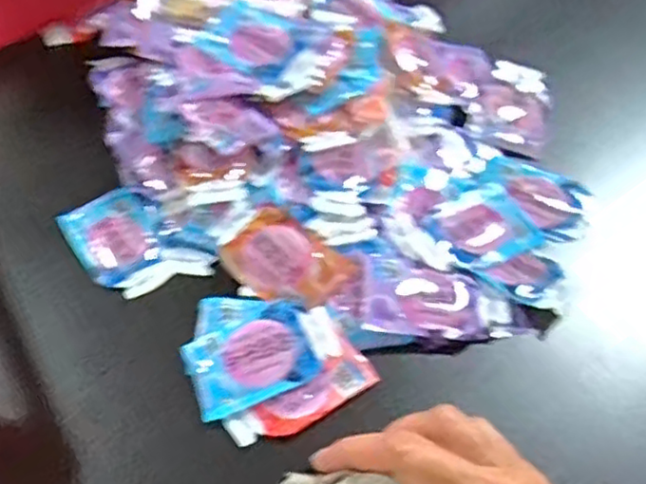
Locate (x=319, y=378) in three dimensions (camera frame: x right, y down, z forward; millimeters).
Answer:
(-3, 72, 350)

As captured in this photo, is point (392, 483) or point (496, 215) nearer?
point (392, 483)

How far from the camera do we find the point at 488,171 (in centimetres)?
44.6

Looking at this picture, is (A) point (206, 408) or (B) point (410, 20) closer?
(A) point (206, 408)

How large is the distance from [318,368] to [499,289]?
112 millimetres

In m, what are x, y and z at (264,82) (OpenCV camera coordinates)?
(-0.037, -0.096, 0.420)

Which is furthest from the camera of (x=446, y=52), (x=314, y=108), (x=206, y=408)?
(x=446, y=52)

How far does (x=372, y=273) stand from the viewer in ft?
1.254

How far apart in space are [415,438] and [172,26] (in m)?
0.310

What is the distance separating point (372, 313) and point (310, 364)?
0.151 ft

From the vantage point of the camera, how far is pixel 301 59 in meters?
0.430

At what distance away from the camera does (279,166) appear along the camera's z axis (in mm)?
410

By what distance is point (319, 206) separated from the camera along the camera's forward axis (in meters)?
0.402

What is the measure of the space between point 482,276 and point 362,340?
78mm

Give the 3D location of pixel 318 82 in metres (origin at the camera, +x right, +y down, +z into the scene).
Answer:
(-0.005, -0.097, 0.431)

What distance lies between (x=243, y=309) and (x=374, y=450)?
11.3cm

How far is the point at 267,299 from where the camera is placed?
1.244ft

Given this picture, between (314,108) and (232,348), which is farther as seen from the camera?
(314,108)

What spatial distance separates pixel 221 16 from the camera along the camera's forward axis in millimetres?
443

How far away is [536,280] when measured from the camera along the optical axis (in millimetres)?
396

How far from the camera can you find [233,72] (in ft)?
1.393

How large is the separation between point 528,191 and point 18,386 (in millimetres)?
330

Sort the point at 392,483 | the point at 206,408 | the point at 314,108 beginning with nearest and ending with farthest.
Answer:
the point at 392,483 < the point at 206,408 < the point at 314,108
